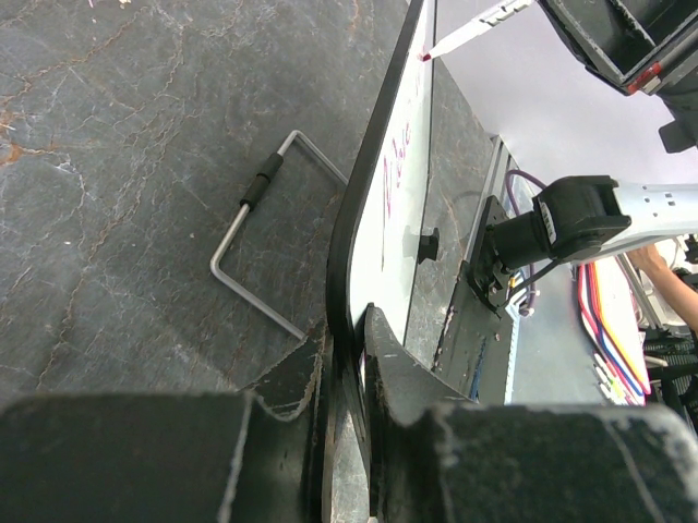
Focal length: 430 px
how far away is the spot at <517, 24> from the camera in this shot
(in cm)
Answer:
64.4 cm
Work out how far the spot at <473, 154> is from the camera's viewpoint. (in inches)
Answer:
25.4 in
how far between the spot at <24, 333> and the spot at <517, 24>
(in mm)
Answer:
722 mm
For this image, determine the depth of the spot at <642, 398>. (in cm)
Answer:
85.1 cm
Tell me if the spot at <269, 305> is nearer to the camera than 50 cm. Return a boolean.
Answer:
True
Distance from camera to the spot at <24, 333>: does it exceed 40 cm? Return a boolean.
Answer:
False
